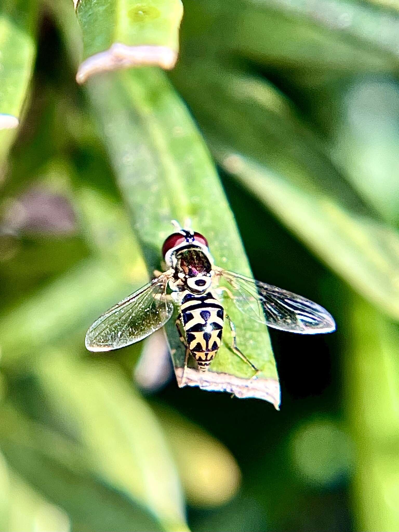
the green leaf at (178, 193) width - 0.4 cm
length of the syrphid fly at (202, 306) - 1.2 cm
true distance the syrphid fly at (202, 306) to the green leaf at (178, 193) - 0.6 cm
